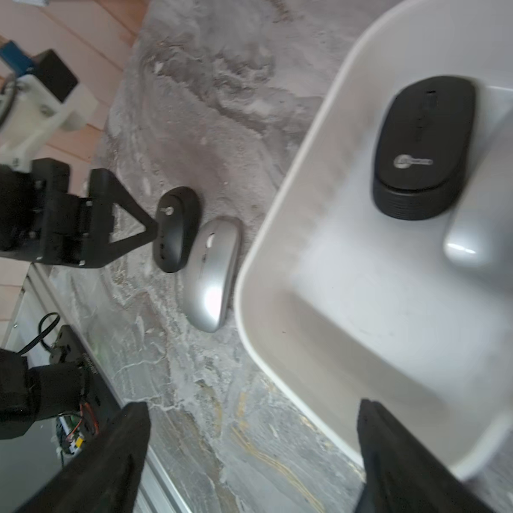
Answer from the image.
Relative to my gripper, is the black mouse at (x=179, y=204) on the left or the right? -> left
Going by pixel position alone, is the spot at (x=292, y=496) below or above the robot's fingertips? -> below
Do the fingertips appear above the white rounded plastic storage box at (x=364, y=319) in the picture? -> no
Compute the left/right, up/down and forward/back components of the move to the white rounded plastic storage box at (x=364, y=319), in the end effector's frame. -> 8.3 cm to the right, 5.5 cm down and 11.6 cm forward
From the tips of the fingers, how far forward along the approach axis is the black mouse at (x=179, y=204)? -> 24.5 cm
